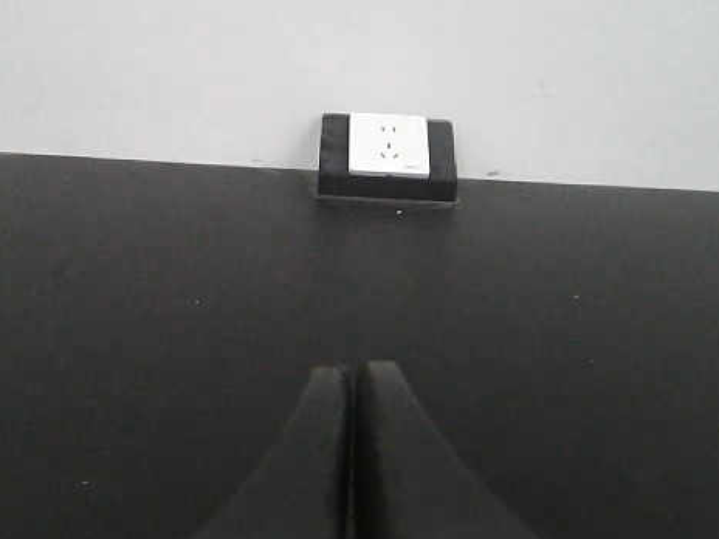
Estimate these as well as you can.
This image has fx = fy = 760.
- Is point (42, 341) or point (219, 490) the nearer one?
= point (219, 490)
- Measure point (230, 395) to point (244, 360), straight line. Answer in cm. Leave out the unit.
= 4.0
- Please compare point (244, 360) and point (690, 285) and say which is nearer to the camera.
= point (244, 360)
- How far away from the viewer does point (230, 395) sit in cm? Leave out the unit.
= 45.9
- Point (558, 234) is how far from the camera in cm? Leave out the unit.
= 74.0
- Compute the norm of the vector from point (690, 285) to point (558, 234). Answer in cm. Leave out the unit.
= 13.1
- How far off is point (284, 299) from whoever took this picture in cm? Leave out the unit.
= 57.6
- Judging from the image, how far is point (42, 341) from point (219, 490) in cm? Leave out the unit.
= 18.8
